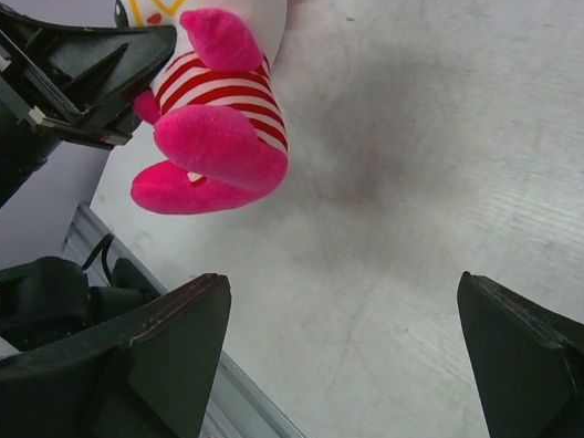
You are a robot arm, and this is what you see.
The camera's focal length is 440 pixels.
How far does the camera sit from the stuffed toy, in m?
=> 0.219 m
